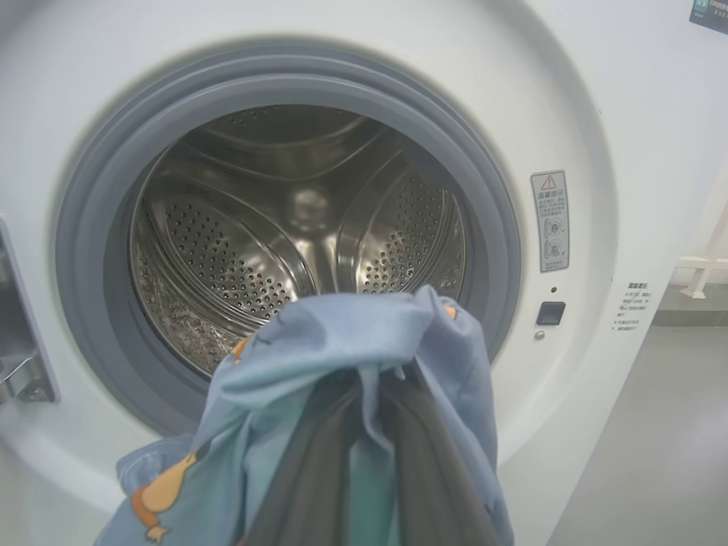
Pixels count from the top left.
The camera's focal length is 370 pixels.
Based on this photo, what's the distance between pixel (x=404, y=86) and the drum at (x=297, y=227)? In m, please. Number only.
0.386
I need the actual distance from pixel (x=239, y=245) to pixel (x=332, y=280), not the on-screen one. In m, please. Number only.
0.154
What's the straight distance from pixel (x=160, y=141) over to pixel (x=490, y=262)? In m, please. Number only.
0.228
Farther one, the drum at (x=297, y=227) or pixel (x=490, y=262)?
drum at (x=297, y=227)
